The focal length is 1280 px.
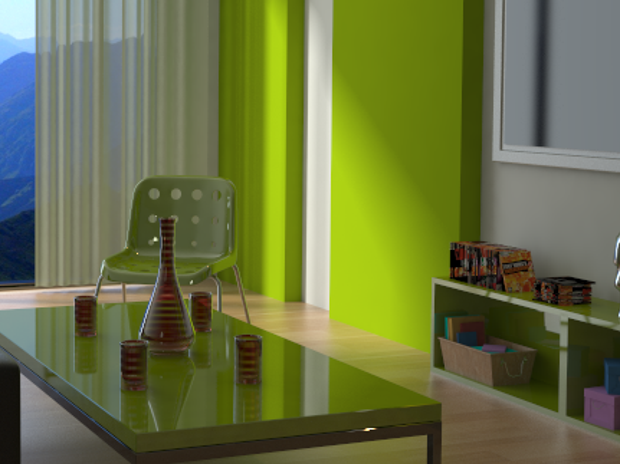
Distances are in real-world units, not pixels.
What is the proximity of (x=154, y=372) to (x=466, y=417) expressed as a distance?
1.42 metres

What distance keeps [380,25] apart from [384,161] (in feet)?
2.03

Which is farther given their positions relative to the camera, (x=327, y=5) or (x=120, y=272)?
(x=327, y=5)

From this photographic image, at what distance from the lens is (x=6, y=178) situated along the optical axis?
1284cm

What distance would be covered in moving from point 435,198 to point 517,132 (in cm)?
55

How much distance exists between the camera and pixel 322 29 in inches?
256

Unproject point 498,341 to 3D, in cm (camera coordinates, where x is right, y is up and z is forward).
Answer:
(73, -43, 515)

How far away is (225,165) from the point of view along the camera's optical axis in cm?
741

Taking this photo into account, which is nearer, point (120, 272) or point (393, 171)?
point (120, 272)

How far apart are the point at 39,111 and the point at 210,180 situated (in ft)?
6.33

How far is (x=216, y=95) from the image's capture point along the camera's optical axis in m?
7.45

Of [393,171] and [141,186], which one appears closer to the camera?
[141,186]

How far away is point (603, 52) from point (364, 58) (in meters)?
1.56

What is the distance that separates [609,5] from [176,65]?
320 cm

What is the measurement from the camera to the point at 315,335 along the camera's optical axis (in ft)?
19.4

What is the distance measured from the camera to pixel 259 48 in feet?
22.7

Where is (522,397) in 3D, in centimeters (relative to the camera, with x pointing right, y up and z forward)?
(76, -59, 473)

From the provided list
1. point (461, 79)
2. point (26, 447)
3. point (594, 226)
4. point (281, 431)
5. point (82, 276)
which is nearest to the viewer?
point (281, 431)

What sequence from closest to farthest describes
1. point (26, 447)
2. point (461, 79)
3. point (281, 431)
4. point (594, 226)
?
1. point (281, 431)
2. point (26, 447)
3. point (594, 226)
4. point (461, 79)

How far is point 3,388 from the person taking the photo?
2.30m

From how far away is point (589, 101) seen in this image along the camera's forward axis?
4677 mm

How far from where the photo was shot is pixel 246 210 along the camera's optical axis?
7166 mm

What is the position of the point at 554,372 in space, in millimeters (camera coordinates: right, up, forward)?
(908, -523, 4929)
